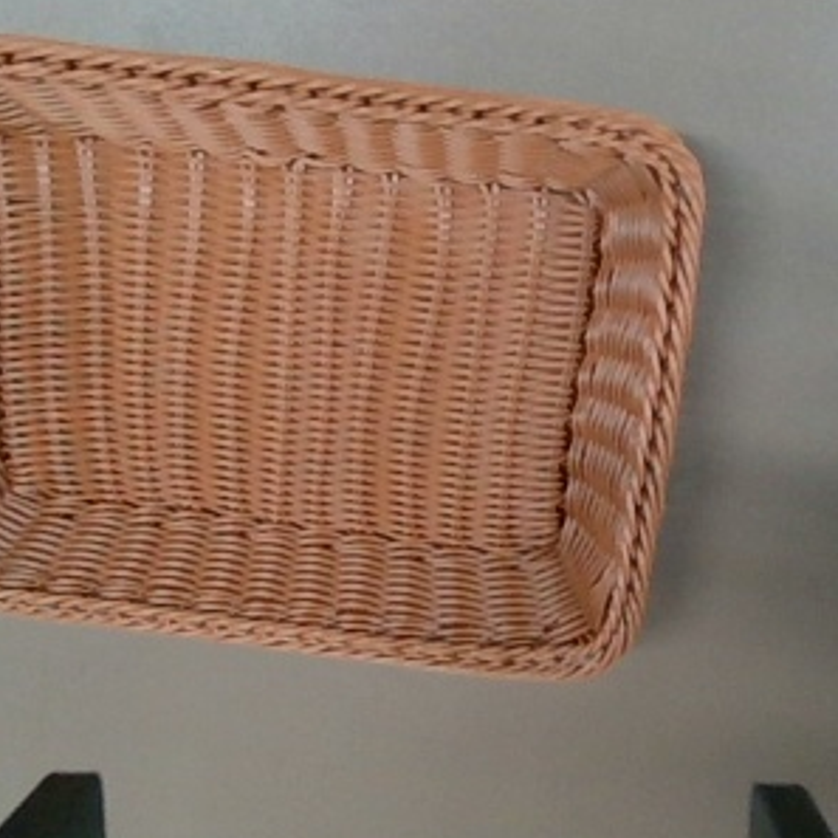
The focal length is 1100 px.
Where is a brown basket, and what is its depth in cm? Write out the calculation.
Location: (258, 354)
Endpoints: (208, 635), (281, 70)
Span in the image = √((281 - 208)² + (635 - 70)²) = 570 px
Physical span ≈ 24.6 cm
Distance = focal length × physical span / span in the image = 1100 × 24.6 / 570 = 47.5 cm
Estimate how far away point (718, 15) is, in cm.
46.5
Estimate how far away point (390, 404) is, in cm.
51.6
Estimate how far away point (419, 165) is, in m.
0.472
